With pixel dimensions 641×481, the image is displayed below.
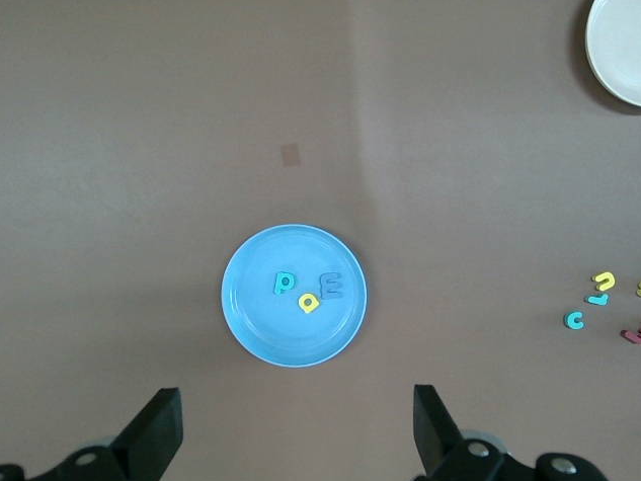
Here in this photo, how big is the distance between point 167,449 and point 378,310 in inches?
17.38

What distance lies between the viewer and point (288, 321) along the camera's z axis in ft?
1.814

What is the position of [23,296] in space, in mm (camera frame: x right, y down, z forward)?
(-431, 81, 568)

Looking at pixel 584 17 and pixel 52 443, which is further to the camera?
pixel 52 443

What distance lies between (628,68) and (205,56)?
574mm

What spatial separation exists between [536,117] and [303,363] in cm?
46.6

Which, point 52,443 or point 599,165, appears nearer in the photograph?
point 599,165

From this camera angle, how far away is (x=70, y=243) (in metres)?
0.562

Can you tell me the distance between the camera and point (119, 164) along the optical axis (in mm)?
553

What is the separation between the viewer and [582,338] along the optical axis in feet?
1.804

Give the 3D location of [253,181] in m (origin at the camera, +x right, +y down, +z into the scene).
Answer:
(-0.093, -0.082, 0.550)

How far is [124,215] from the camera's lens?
557 millimetres

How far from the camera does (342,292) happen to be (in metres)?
0.548

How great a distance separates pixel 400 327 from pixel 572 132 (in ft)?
1.181

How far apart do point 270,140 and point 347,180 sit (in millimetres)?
120

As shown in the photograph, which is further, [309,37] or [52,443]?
[52,443]

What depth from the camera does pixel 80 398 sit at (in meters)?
0.575

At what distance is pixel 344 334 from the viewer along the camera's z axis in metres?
0.543

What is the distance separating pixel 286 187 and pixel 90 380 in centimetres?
40.4

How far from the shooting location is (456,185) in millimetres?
543

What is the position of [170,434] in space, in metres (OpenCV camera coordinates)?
(-0.054, 0.070, 0.139)
